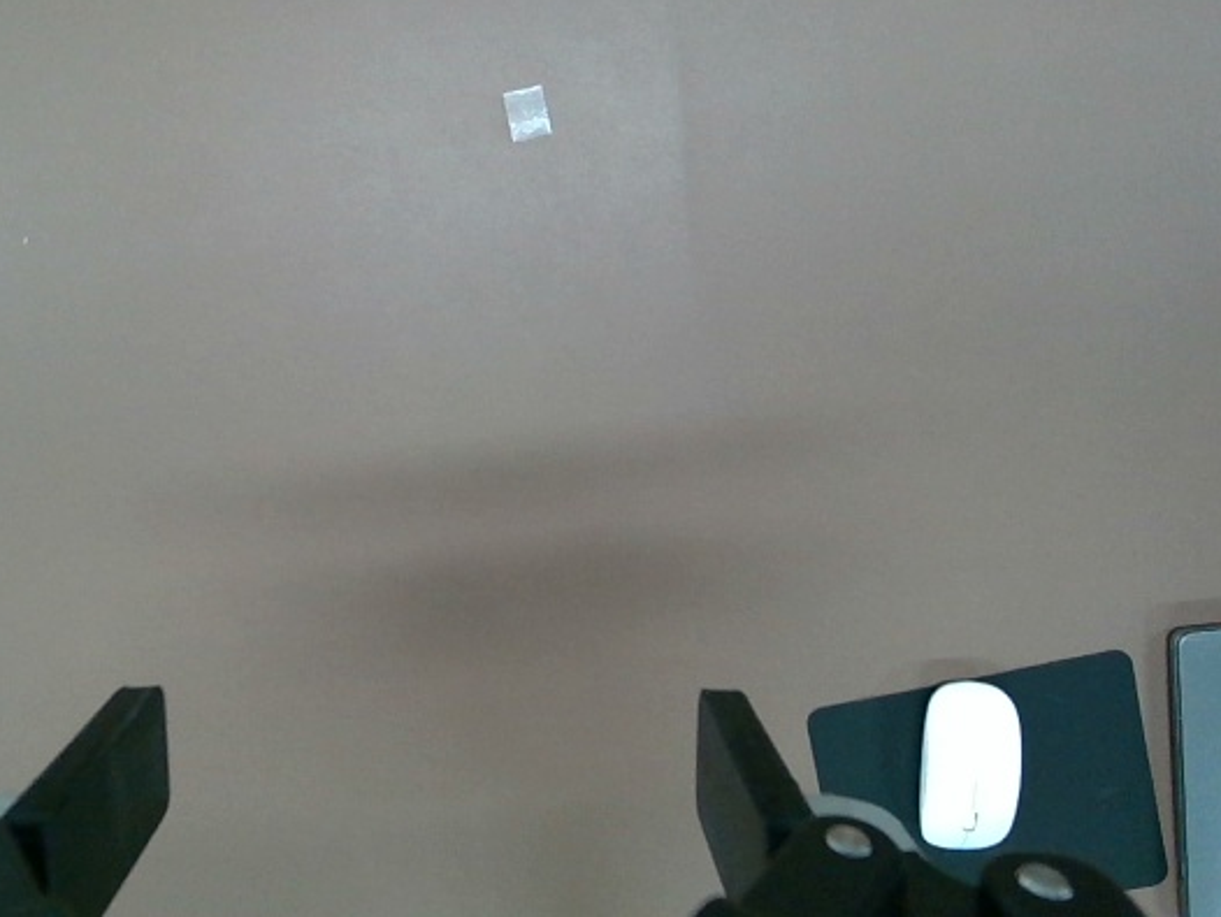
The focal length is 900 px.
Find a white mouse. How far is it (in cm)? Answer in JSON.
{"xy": [971, 741], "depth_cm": 55.3}
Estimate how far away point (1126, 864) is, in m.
0.572
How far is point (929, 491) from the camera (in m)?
0.555
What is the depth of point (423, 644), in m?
0.583
